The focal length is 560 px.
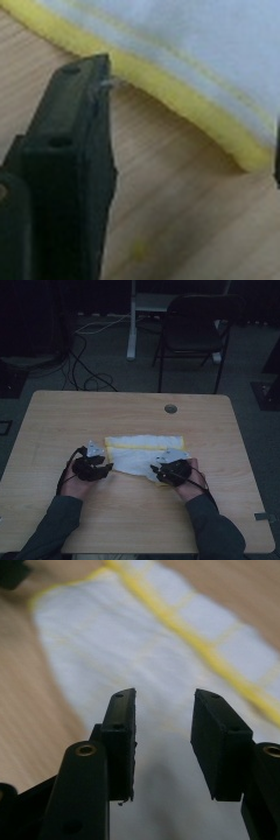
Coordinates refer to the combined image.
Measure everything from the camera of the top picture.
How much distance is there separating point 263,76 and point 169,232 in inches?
1.61

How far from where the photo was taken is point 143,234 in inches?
5.12

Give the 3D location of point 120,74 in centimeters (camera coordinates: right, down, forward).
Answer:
(-0.5, -1.7, 14.0)

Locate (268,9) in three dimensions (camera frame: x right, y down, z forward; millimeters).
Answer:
(32, -33, 139)

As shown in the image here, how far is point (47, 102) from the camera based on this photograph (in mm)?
89

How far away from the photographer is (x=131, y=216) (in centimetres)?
13.2

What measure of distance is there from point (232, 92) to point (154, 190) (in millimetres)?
29

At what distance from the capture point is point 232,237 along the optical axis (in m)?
0.130

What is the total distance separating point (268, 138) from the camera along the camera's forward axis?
122mm

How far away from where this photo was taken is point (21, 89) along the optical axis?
14.4cm

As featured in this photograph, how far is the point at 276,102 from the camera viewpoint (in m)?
0.122

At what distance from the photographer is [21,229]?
0.067 m

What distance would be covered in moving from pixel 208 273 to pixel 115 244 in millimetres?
22

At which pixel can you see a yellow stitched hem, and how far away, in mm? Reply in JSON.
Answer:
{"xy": [213, 120], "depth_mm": 128}

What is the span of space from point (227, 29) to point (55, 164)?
72 millimetres
